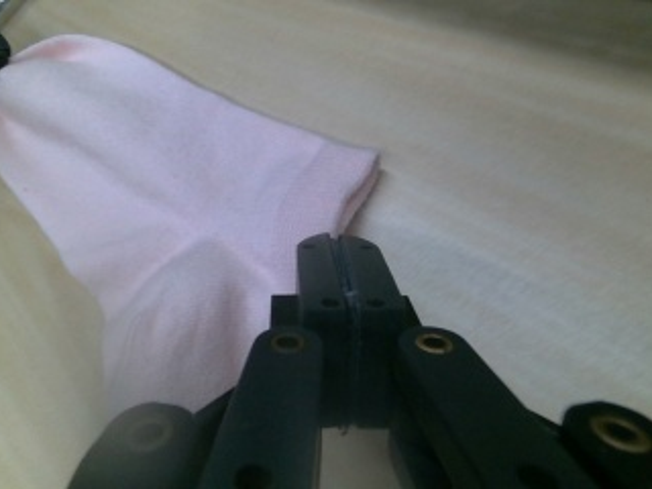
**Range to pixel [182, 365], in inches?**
Maybe 3.7 in.

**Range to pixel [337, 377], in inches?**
Maybe 3.0 in.

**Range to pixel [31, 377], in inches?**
Maybe 5.3 in.

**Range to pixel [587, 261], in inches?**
Maybe 4.1 in.

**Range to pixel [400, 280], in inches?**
Maybe 4.5 in.

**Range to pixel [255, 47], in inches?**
Maybe 6.1 in.

